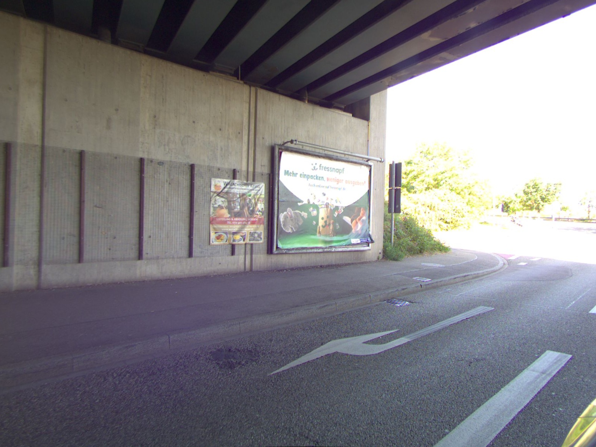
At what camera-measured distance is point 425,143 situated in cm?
6245

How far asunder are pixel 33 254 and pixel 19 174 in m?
1.33

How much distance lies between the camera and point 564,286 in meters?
8.89

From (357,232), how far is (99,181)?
23.6ft

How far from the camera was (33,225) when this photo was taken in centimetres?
651

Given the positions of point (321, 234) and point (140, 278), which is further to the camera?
point (321, 234)

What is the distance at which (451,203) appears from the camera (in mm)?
48672

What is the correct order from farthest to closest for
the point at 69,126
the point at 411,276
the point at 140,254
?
1. the point at 411,276
2. the point at 140,254
3. the point at 69,126

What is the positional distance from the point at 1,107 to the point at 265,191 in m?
5.35

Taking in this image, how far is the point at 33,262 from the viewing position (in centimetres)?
651

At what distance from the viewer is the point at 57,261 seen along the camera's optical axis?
6701 mm

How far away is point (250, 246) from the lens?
30.5 feet

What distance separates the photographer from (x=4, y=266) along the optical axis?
6.22m

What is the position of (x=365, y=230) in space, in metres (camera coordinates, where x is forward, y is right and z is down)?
(11.62, 2.14, 0.20)

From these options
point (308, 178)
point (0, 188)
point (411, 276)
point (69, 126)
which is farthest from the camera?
point (308, 178)

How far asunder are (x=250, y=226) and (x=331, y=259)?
2.97m

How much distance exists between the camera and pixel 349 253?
37.7 ft

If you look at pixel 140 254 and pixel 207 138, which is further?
pixel 207 138

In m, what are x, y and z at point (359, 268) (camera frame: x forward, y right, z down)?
(10.16, 1.70, 1.18)

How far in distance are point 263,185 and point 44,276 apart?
4.93 m

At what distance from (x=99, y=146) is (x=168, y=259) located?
253cm

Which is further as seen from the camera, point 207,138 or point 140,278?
point 207,138

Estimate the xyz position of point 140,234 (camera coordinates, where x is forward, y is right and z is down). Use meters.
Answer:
(7.54, -3.17, 0.22)
